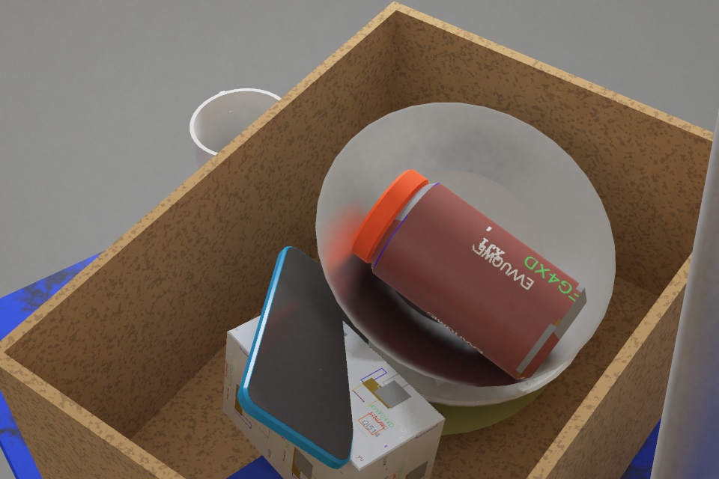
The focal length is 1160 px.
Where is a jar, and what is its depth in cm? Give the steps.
Location: (468, 273)
Opposite edges: (374, 204), (559, 339)
Size in the image = sqrt((559 - 374)^2 + (339 - 204)^2) = 229 px
True size: about 13.4 cm
Depth = focal length * true size / size in the image = 1160 * 13.4 / 229 = 67.9 cm
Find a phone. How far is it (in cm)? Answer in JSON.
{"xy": [301, 362], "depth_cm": 67.3}
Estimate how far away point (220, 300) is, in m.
0.835
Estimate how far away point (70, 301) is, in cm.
69.3
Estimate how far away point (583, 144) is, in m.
0.828
